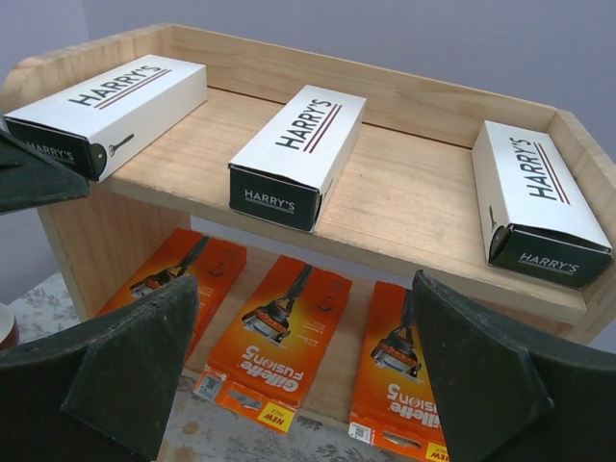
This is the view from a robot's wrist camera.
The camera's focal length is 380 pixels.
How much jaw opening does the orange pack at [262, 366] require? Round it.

approx. 10 centimetres

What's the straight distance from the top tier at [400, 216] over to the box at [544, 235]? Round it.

approx. 9 centimetres

